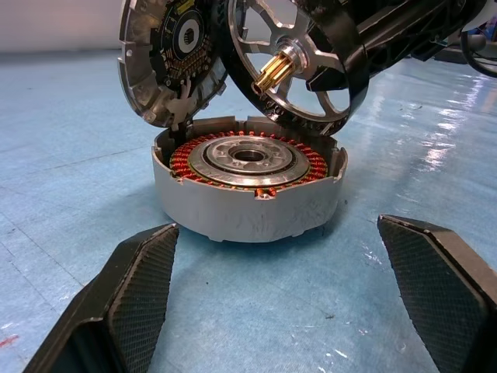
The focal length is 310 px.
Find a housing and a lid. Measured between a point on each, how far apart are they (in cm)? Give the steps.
Housing: pixel (249, 203), depth ≈ 10.9 cm
Lid: pixel (167, 57), depth ≈ 13.4 cm
Difference across the image ≈ 7.3 cm
Depth difference = 13.4 - 10.9 = 2.5 cm
Total distance = √(difference across the image² + depth difference²) = √(7.3² + 2.5²) = 7.7 cm
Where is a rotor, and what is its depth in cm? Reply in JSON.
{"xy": [291, 66], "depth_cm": 13.7}
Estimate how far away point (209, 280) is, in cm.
11.5
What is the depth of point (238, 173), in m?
0.131
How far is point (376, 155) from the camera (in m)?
0.231
